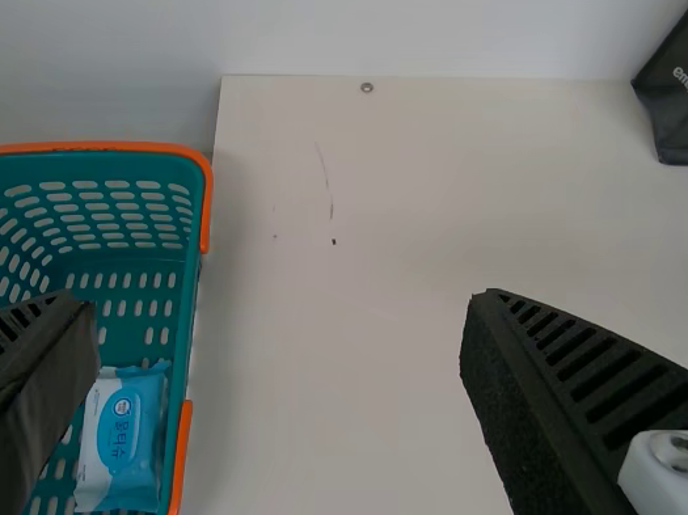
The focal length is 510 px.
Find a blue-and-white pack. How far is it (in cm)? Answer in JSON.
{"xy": [118, 476], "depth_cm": 48.7}
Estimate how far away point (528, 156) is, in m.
0.550
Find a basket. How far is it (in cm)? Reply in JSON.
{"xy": [7, 224], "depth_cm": 54.6}
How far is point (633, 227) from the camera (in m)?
0.510
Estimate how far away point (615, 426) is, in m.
0.073
